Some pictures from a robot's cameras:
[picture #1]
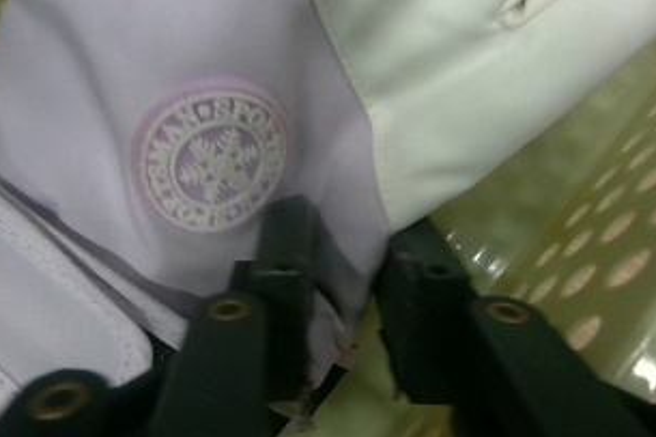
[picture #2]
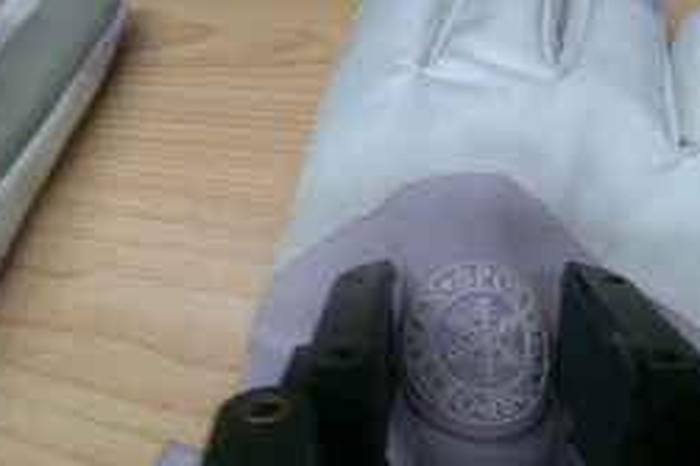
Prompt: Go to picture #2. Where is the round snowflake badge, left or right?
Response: right

